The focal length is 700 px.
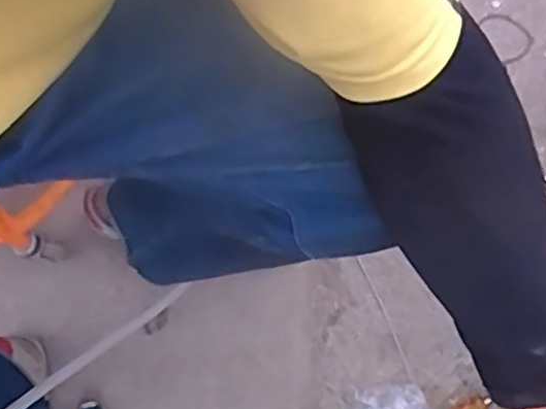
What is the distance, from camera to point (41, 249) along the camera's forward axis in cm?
82.0

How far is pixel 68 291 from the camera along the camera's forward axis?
0.821 m

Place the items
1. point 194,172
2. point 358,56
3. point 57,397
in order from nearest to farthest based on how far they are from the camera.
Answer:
point 358,56
point 194,172
point 57,397

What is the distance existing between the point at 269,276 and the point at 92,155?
36.7 cm

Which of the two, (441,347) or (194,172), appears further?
(441,347)

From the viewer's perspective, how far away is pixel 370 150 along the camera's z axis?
1.371ft

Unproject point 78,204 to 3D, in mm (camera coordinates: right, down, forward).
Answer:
(-227, 1, 829)

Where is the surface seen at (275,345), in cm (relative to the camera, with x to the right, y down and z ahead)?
(0.2, 16.6, 80.7)

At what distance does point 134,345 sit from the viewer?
81.1cm

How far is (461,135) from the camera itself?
0.376 m

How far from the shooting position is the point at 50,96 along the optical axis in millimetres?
477

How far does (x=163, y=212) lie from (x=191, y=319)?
0.147m

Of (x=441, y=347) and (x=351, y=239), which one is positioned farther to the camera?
(x=441, y=347)

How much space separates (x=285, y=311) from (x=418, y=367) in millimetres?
170

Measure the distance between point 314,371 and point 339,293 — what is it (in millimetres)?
99

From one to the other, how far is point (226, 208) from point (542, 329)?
0.254 m

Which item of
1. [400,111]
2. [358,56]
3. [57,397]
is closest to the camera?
[358,56]

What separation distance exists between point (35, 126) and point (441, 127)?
0.269m

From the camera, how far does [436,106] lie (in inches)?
14.61

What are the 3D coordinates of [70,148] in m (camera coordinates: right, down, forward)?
(-0.141, -0.038, 0.498)

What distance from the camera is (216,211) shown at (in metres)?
0.568

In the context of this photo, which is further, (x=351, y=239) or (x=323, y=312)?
(x=323, y=312)

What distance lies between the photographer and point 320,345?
0.811 metres
